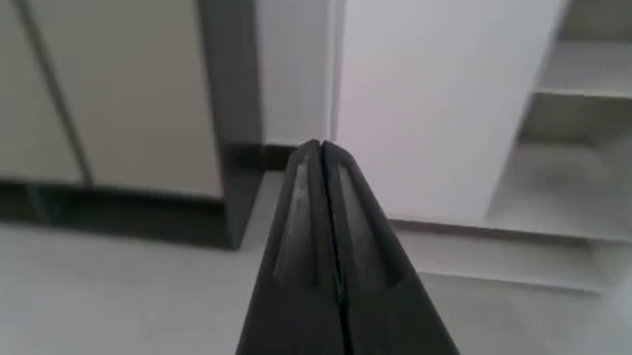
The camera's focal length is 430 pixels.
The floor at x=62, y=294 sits 77.2cm from the camera.
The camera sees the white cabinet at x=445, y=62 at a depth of 59.3cm.
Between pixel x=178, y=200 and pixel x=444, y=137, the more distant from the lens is pixel x=178, y=200.
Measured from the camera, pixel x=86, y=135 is 72.5cm away.
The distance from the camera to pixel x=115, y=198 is 90.5cm.
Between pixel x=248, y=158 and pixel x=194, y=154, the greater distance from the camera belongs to pixel x=248, y=158.
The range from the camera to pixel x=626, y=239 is 71.7cm.
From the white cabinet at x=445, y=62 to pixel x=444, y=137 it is 11.9cm.
